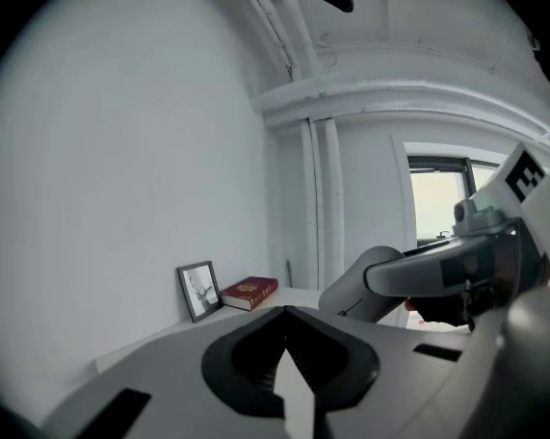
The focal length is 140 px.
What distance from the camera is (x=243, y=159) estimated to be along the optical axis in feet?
2.74

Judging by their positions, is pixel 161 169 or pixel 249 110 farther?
pixel 249 110

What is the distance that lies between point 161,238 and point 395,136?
1.65 m

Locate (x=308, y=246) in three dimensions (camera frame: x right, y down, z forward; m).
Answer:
(0.243, 0.197, 1.018)

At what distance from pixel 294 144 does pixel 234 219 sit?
975mm

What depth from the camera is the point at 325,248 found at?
0.98 metres

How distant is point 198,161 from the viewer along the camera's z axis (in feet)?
1.83

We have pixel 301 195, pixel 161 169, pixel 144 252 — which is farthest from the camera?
pixel 301 195

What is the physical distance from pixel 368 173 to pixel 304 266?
0.94 metres

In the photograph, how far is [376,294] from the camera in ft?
0.35

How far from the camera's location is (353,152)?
3.481 feet

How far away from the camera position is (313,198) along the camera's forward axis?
1023 millimetres

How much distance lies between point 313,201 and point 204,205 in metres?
0.72

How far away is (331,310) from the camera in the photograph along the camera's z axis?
0.13 m

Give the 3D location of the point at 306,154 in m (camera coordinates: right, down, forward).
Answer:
(0.240, -0.502, 1.060)

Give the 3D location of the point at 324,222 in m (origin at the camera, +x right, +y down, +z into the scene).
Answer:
(0.349, 0.022, 1.003)

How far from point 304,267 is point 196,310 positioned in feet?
3.14

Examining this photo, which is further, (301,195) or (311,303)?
(301,195)

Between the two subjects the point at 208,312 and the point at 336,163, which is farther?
the point at 336,163

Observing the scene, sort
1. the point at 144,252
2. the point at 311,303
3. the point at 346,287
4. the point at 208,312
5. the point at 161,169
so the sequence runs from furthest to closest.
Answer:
the point at 311,303
the point at 208,312
the point at 161,169
the point at 144,252
the point at 346,287

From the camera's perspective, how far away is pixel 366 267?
11.8 cm

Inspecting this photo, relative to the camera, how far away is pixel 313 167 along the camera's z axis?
103.6 cm

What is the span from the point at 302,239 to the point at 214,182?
33.76 inches
